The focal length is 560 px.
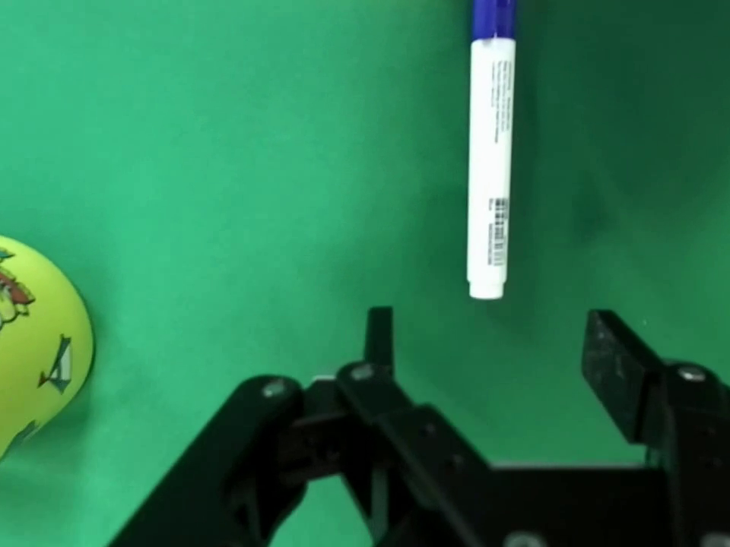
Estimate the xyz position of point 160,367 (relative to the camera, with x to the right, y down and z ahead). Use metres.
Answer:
(-0.085, 0.039, 0.237)

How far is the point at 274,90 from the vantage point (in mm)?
211

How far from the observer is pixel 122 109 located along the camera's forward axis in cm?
21.4

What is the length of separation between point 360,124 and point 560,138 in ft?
0.25

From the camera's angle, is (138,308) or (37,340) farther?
(138,308)

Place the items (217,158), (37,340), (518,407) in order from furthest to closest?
(518,407)
(217,158)
(37,340)

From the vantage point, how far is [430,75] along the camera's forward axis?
0.684 feet

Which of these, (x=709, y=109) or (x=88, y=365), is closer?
(x=709, y=109)

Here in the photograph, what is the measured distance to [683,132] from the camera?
0.21 m

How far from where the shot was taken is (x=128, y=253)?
226 mm

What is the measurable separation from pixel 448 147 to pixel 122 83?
0.12m

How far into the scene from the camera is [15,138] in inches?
8.57

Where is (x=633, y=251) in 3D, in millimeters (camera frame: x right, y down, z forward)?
(109, -9, 222)

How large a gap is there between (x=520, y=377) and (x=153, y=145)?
0.17 meters

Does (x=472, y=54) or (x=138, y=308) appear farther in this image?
(x=138, y=308)

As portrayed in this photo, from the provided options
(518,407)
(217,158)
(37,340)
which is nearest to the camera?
(37,340)

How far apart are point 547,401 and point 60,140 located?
0.727ft

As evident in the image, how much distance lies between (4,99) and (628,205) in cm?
24.2

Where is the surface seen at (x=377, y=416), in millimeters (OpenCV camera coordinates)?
(2, 26, 103)

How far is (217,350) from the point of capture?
235 millimetres

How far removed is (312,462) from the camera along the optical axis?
0.12 meters

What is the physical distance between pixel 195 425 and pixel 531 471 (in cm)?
18.2

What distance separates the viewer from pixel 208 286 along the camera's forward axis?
0.750 feet
